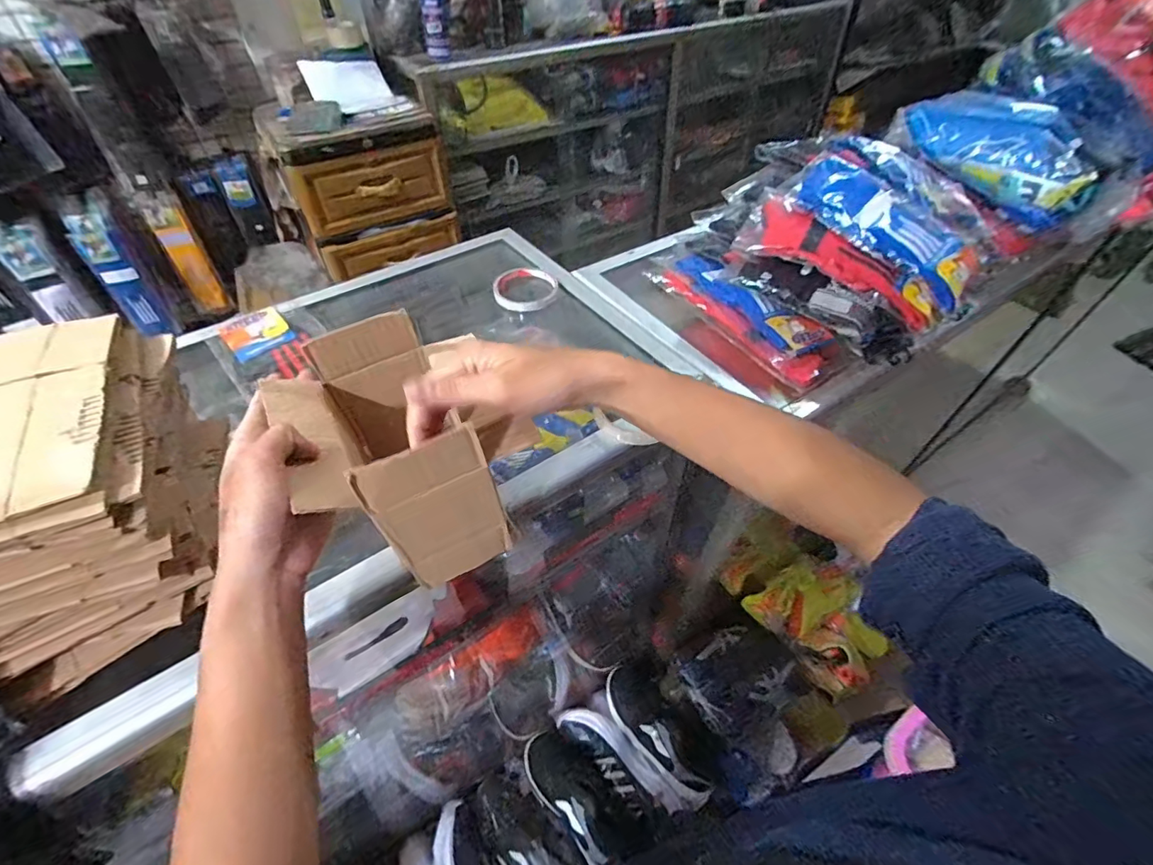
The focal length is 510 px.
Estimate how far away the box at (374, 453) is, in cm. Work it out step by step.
Edges: (268, 378), (484, 564)
Real size ≈ 21.2 cm
Size in pixels = √((484 - 268)² + (564 - 378)²) = 285 px
Depth = focal length · real size / size in pixels = 510 · 21.2 / 285 = 37.9 cm
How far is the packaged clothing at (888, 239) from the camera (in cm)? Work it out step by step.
Edges: (805, 166), (966, 286)
Real size ≈ 22.9 cm
Size in pixels = √((966 - 805)² + (286 - 166)²) = 201 px
Depth = focal length · real size / size in pixels = 510 · 22.9 / 201 = 58.1 cm
